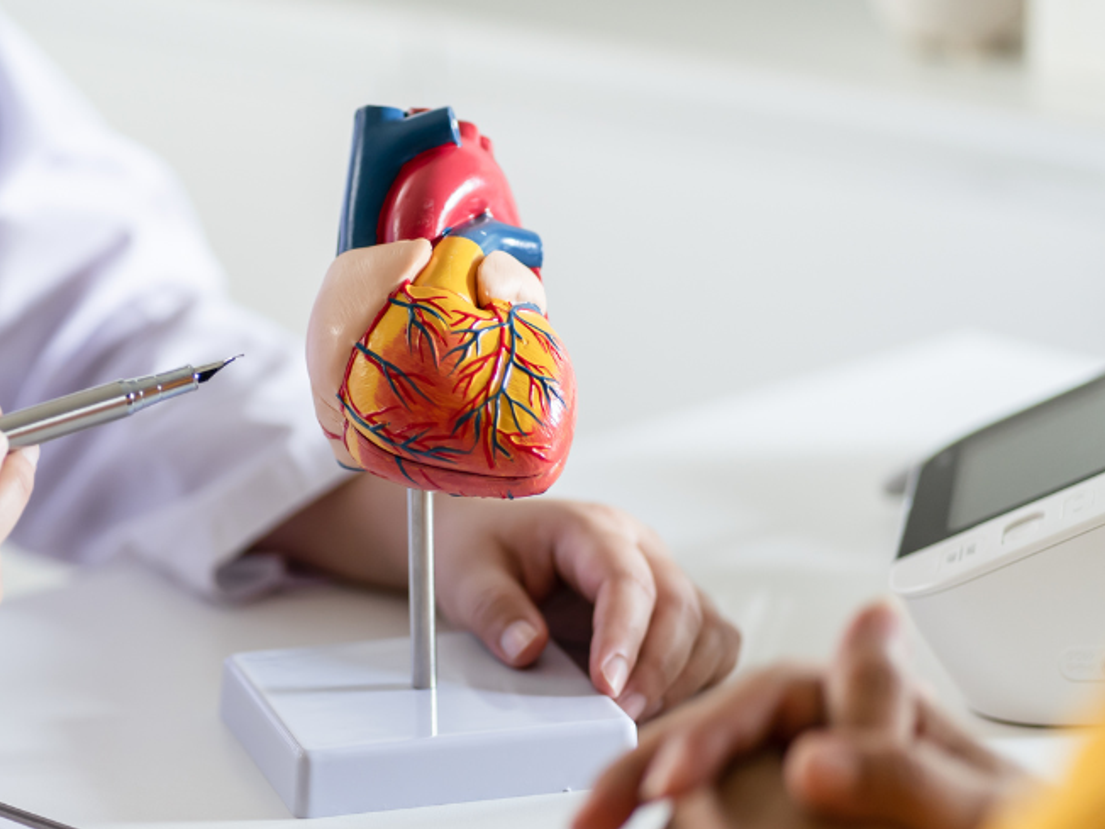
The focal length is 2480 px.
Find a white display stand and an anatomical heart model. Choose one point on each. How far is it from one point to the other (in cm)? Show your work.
White display stand: at (416, 733), depth ≈ 69.7 cm
Anatomical heart model: at (431, 428), depth ≈ 66.6 cm
Offset in the image plane ≈ 8.4 cm
Depth offset = 69.7 - 66.6 = 3.1 cm
Straight-line distance = √(offset in the image plane² + depth offset²) = √(8.4² + 3.1²) = 9.0 cm
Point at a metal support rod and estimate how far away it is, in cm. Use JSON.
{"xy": [422, 585], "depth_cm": 73.0}
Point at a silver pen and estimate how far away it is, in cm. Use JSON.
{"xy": [9, 424], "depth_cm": 66.0}
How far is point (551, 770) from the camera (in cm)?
70.0
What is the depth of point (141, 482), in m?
0.975
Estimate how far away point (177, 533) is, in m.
0.897
